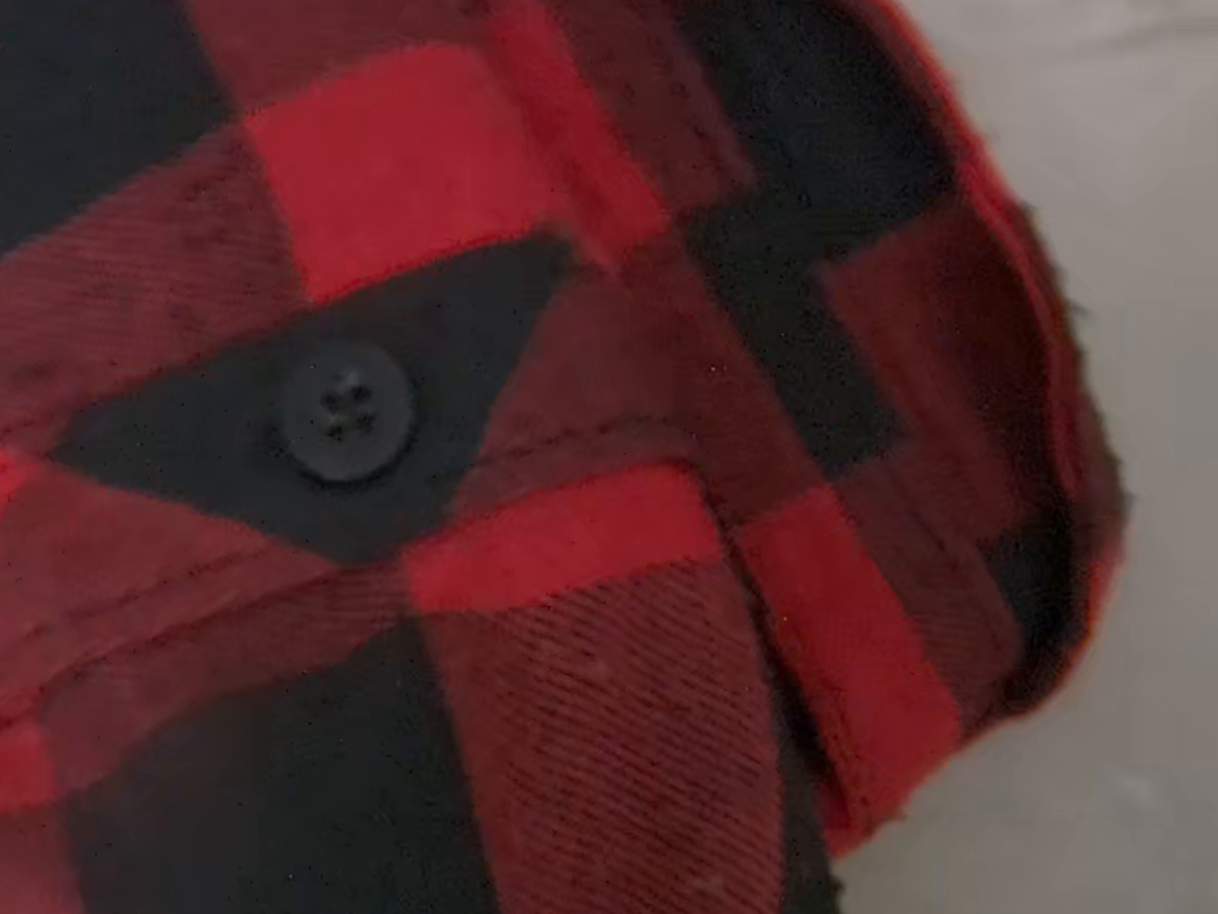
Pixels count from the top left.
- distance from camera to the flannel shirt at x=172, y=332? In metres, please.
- 0.116 m
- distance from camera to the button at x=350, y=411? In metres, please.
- 0.108 m
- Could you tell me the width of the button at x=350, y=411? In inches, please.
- 0.6 in
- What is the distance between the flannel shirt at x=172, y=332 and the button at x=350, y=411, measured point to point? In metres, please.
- 0.024 m
